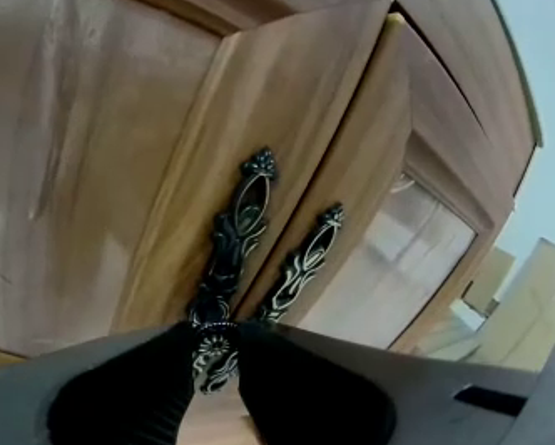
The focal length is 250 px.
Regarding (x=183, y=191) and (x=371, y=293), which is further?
(x=371, y=293)

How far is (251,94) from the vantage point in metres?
0.085

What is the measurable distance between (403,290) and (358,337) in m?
0.055

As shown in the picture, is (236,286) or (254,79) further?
(236,286)

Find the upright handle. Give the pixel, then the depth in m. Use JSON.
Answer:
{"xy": [241, 216], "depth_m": 0.100}

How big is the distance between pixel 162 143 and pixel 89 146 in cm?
2.8

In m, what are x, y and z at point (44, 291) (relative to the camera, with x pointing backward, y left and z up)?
(-0.088, 0.109, -0.037)

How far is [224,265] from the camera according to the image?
104mm

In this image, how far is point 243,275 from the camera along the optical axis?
0.111 m

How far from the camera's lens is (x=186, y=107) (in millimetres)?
80

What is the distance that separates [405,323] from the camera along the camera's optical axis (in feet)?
0.829

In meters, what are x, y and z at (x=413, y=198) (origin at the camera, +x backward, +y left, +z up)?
(-0.150, -0.082, 0.013)

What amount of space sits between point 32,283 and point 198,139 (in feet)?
0.350

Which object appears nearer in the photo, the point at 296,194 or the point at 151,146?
the point at 151,146

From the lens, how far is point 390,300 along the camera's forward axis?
206mm

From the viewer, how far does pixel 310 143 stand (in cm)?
10.1

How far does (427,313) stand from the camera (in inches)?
10.11

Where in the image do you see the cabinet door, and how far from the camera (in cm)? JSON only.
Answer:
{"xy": [268, 138], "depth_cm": 9.4}

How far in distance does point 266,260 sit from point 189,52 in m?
0.090
